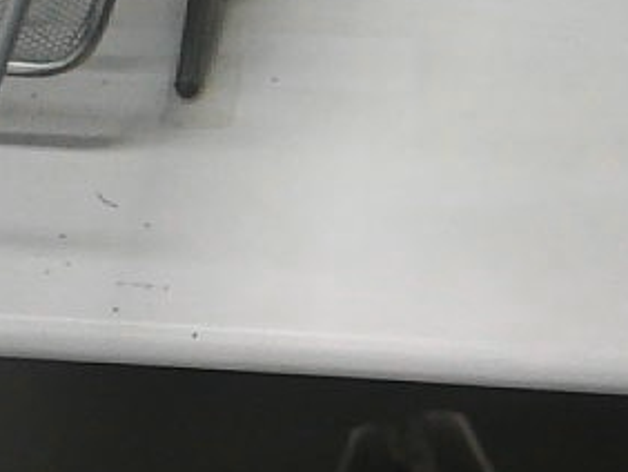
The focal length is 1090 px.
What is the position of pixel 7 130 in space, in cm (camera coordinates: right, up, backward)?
(-12.6, 4.4, -46.4)

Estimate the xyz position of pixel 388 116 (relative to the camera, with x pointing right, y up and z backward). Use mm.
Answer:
(31, 50, -454)

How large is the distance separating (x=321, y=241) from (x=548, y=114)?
11.0 cm

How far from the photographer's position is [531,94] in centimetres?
45.3

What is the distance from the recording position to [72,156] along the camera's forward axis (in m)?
0.455

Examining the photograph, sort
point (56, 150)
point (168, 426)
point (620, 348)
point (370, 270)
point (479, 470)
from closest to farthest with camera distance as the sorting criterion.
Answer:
1. point (479, 470)
2. point (620, 348)
3. point (370, 270)
4. point (56, 150)
5. point (168, 426)

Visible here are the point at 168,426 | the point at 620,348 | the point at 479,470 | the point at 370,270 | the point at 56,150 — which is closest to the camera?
the point at 479,470

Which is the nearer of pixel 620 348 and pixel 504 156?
pixel 620 348

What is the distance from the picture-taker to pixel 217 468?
3.672 feet

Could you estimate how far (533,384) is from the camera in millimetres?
395

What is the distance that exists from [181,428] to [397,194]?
2.496 ft

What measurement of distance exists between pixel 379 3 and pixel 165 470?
0.748 metres

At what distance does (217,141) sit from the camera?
45.4 centimetres

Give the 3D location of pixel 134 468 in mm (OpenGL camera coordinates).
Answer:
(-179, -234, -1132)

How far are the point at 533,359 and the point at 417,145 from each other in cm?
10.3

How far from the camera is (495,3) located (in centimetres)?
48.1

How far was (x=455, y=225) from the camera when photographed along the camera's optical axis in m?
0.424

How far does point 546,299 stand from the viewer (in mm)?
405

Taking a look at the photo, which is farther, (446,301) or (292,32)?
(292,32)

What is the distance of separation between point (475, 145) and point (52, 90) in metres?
0.180

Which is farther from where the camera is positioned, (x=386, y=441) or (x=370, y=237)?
(x=370, y=237)

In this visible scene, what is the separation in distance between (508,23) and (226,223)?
0.154 meters

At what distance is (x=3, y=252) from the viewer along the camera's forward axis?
434 millimetres
